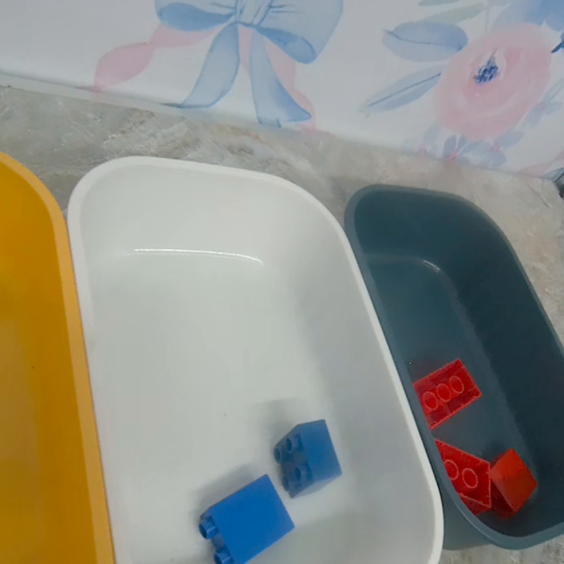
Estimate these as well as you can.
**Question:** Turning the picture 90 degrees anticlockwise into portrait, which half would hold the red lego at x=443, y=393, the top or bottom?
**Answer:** top

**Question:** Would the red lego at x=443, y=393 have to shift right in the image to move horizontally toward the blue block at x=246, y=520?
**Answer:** no

